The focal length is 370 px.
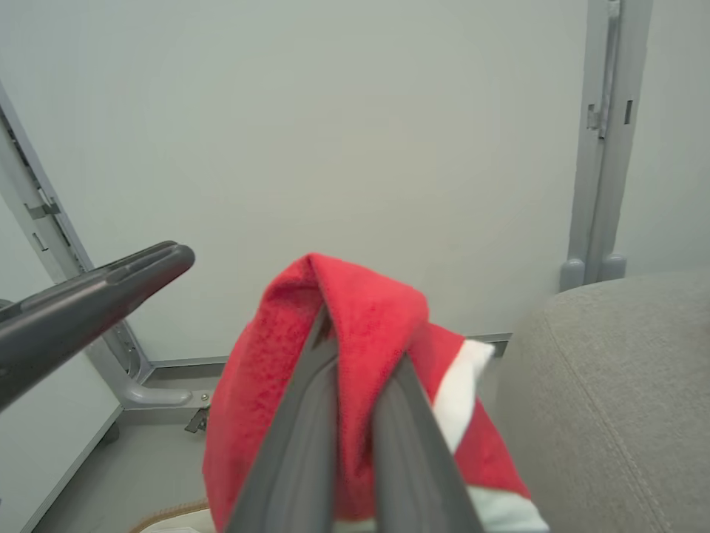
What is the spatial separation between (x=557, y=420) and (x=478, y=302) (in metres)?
0.407

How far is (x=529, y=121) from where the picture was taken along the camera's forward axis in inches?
22.30

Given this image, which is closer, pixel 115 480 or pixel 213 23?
pixel 213 23

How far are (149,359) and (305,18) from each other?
0.795m

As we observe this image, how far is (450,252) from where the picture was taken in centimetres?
67.2

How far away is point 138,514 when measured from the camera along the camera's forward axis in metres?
0.602

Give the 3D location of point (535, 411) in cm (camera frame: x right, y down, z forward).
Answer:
(17.2, 13.9, 35.1)

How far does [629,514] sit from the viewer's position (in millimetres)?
230

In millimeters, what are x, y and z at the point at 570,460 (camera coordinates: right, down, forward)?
(170, 153, 287)

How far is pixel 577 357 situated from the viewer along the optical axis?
1.106 ft

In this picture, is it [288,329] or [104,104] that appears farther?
[104,104]

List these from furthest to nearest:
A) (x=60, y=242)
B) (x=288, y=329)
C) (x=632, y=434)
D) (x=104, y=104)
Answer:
(x=60, y=242) → (x=104, y=104) → (x=632, y=434) → (x=288, y=329)

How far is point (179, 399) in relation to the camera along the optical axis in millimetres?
725

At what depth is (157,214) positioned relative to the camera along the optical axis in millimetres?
676

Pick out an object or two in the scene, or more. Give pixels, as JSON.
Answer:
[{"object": "cloth", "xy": [356, 317]}]

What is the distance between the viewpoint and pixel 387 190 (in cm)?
62.9

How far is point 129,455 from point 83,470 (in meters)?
0.095

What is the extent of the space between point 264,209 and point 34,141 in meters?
0.430
